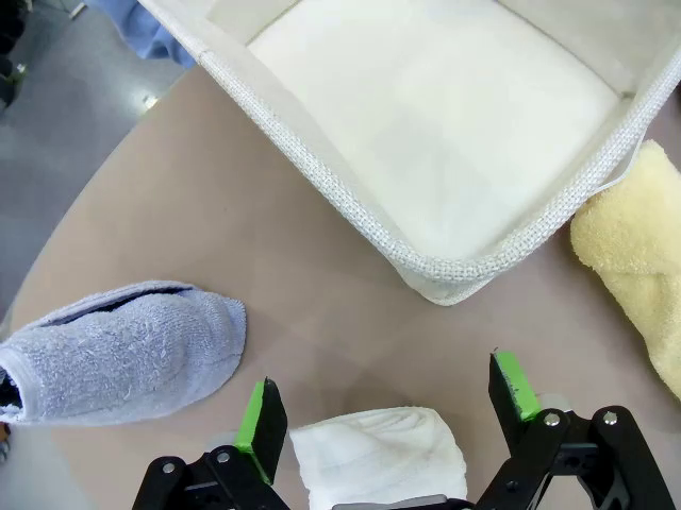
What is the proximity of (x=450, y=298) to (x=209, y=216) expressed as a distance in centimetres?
18.7

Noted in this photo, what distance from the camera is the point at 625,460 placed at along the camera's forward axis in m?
0.064

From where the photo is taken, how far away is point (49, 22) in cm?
195.8

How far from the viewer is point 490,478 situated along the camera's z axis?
21.7cm

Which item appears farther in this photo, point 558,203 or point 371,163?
point 371,163

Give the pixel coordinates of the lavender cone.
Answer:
[116, 351]

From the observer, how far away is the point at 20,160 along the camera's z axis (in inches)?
68.06

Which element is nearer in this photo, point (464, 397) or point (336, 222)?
point (464, 397)

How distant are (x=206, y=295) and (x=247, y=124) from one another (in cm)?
13.7

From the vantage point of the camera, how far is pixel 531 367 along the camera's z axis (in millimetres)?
220

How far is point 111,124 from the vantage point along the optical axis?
1.505m

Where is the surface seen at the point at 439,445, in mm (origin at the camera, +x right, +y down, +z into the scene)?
(54, 100, 186)

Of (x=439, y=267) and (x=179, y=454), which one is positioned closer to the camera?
(x=439, y=267)

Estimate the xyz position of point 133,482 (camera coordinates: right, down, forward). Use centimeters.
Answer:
(-19.2, 20.8, 27.9)

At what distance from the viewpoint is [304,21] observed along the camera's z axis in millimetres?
278

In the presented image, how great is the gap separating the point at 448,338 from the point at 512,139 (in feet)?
0.457

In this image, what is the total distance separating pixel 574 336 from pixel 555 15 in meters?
0.227

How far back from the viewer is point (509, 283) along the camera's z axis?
0.752ft
